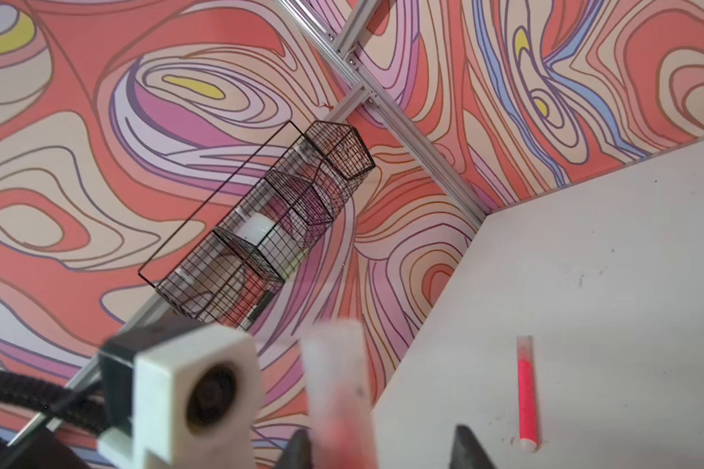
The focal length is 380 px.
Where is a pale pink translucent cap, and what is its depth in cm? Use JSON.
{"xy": [341, 454], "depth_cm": 8.5}
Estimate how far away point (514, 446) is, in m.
0.386
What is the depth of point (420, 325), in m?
0.788
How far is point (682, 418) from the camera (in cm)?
29.0
